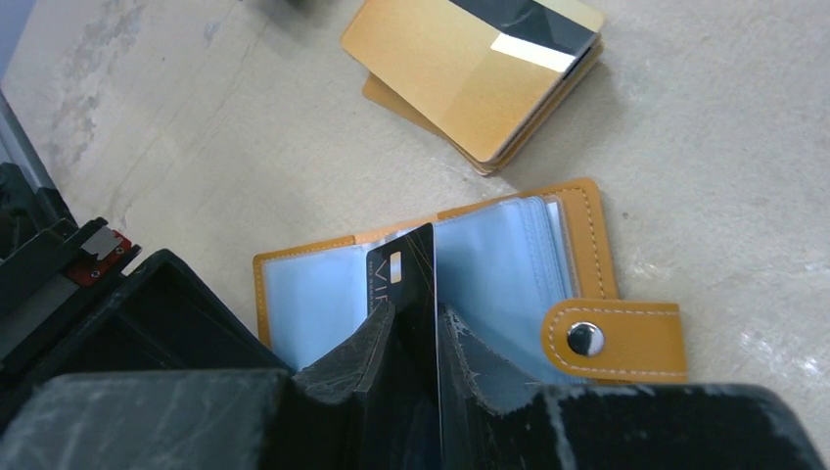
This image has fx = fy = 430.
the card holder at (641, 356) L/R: right
